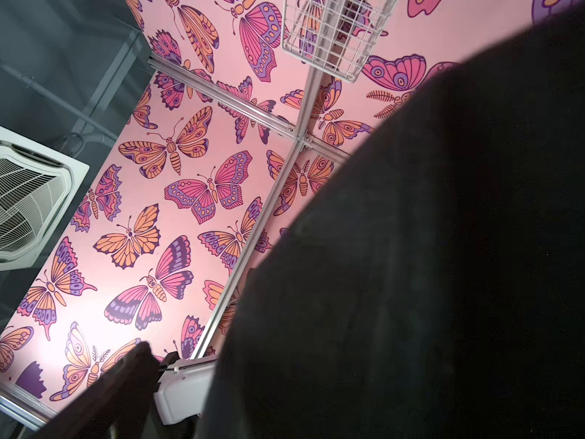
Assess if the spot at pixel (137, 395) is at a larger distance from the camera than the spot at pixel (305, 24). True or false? false
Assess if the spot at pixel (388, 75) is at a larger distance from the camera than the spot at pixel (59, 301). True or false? false
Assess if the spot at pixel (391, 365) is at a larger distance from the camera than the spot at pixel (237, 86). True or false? false
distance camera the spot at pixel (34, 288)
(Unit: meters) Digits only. 0.69
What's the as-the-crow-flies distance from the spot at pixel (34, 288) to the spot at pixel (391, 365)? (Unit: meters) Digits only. 1.05
